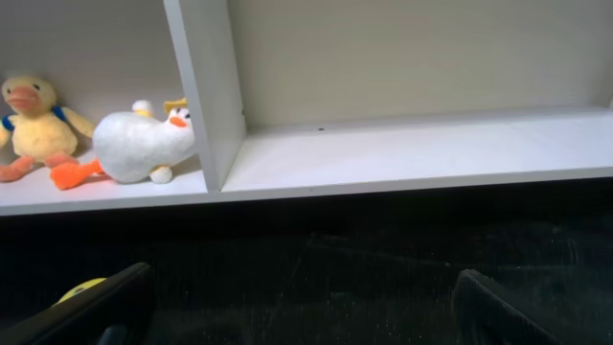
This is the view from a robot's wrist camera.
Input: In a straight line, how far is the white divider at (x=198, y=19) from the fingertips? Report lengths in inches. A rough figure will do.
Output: From the fingertips, the distance to the white divider at (x=198, y=19) comes to 11 inches.
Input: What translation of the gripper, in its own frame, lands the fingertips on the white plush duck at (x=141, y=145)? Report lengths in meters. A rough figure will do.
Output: Using the gripper's own axes, the move from the fingertips to the white plush duck at (x=141, y=145) is 0.17 meters to the left, 0.05 meters down and 0.21 meters forward.
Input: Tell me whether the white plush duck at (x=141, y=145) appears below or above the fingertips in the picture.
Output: The white plush duck at (x=141, y=145) appears above the fingertips in the picture.
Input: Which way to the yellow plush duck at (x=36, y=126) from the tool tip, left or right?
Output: Compared with the jaws, the yellow plush duck at (x=36, y=126) is off to the left.
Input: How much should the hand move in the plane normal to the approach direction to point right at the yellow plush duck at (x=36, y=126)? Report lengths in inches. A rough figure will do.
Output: In the end effector's frame, pointing the fingers straight at the yellow plush duck at (x=36, y=126) calls for a shift of 13 inches to the left and 2 inches down.
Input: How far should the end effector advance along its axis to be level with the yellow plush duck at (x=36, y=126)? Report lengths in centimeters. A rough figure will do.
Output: The fingertips would draw even with the yellow plush duck at (x=36, y=126) after a forward move of 28 centimeters.
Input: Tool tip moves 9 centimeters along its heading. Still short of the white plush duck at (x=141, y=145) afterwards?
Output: Yes
